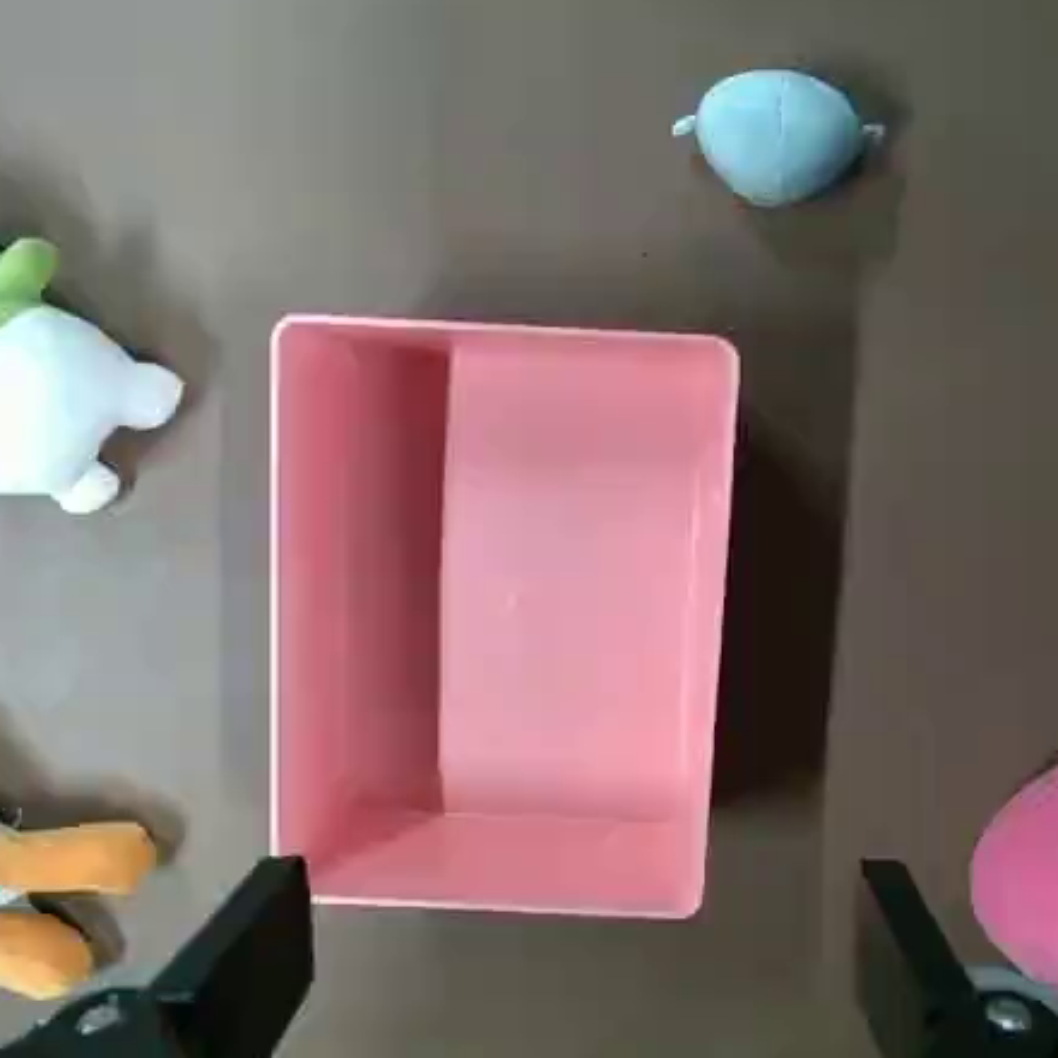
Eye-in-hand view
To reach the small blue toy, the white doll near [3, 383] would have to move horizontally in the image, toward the right.
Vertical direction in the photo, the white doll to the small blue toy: up.
